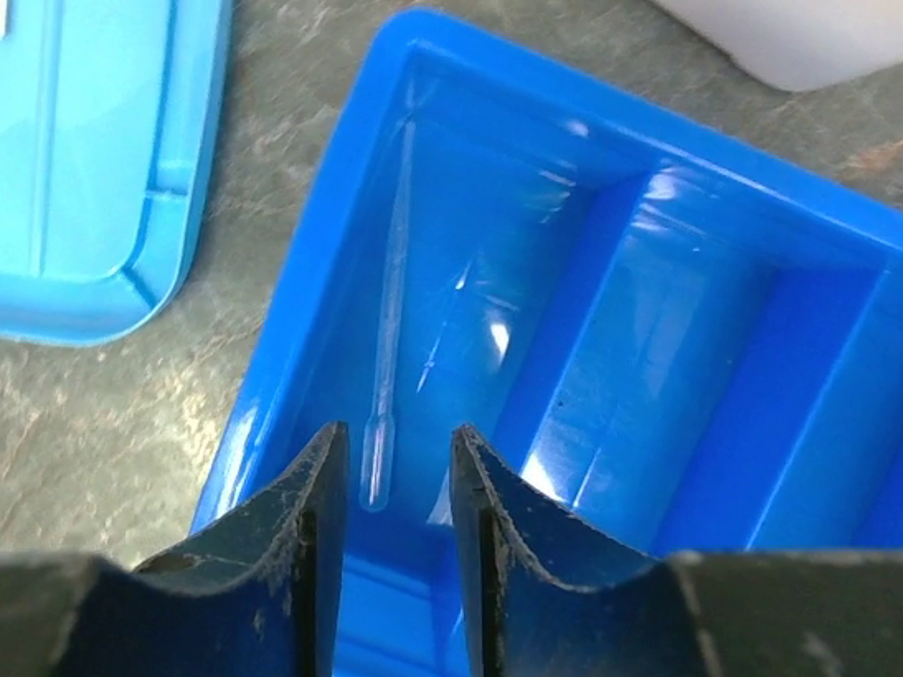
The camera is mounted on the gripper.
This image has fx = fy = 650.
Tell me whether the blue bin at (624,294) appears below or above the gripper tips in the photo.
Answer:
In the photo, the blue bin at (624,294) is above the gripper tips.
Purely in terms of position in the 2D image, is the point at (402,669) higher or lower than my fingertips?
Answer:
The point at (402,669) is lower in the 2D image.
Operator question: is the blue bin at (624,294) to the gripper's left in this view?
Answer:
No.
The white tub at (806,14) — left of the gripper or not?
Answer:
No.
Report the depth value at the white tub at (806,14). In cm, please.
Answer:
It's 20.7 centimetres away.
